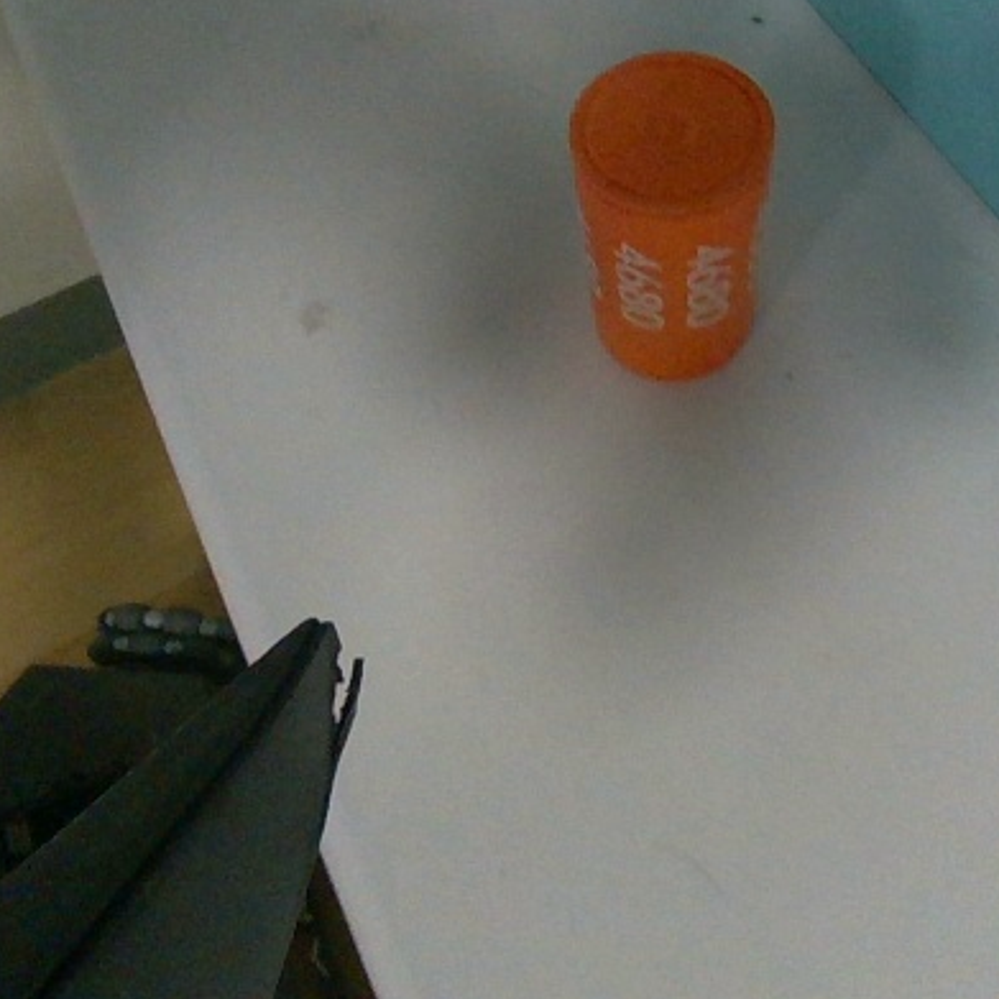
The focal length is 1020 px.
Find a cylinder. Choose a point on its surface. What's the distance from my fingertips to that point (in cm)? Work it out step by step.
Where the fingertips would meet: at (707, 628), depth ~ 10.0 cm
Cylinder: at (675, 215), depth ~ 21.5 cm
Ahead = object depth - fingertip depth = 21.5 - 10.0 = 11.5 cm
Right of the fingertips ~ 0.2 cm
Down from the fingertips ~ -6.1 cm
Total distance = sqrt(ahead**2 + right**2 + down**2) = sqrt(11.5**2 + 0.2**2 + (-6.1)**2) = 13.0 cm
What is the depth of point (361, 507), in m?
0.270
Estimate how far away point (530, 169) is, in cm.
31.8
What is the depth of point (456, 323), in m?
0.295
